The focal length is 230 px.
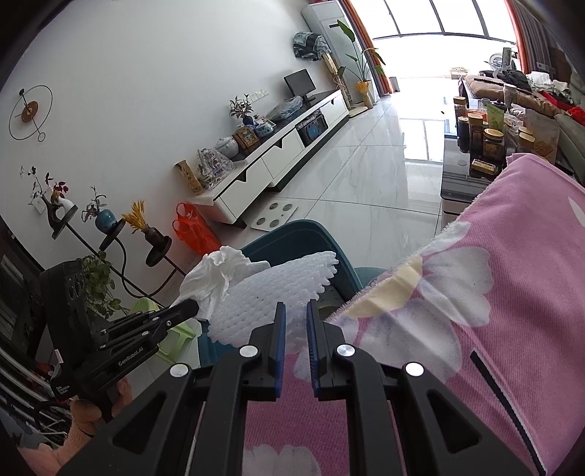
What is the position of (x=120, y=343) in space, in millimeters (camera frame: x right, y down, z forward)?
(-146, 76, 135)

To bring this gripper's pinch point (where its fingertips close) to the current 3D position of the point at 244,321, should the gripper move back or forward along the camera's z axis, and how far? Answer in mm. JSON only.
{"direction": "forward", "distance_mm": 28}

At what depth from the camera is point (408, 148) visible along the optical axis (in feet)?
4.935

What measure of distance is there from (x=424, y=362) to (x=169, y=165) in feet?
5.686

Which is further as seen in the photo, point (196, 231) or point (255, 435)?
point (196, 231)

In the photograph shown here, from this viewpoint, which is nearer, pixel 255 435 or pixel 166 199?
pixel 255 435

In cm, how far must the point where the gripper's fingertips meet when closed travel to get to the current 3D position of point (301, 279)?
2.8

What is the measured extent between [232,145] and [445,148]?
1438 millimetres

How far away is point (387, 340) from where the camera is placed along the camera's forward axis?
0.383 feet

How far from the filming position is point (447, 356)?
9.2cm

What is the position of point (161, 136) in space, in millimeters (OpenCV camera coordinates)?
(-957, -841, 1242)

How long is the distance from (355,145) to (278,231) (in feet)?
6.175

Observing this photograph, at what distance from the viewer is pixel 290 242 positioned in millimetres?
319

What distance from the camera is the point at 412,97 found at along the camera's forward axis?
2255 millimetres

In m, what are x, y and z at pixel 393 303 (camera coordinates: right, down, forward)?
(0.063, 0.032, 0.131)

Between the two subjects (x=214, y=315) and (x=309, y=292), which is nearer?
(x=309, y=292)

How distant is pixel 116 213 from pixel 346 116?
2.541 metres

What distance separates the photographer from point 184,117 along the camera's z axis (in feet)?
4.330

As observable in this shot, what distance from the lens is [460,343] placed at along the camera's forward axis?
0.092 metres

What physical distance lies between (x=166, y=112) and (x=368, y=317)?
1.808 meters

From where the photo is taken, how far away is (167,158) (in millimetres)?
1326

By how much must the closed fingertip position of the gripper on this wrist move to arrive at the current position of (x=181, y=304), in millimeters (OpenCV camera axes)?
(-115, 15, 71)

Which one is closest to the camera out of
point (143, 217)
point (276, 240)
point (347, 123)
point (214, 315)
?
point (214, 315)

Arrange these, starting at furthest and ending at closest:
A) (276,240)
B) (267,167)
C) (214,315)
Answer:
(267,167)
(276,240)
(214,315)

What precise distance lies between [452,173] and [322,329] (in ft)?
2.819

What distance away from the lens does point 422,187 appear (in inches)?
46.42

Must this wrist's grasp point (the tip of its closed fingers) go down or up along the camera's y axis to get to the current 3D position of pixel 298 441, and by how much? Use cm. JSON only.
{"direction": "down", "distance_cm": 7.2}
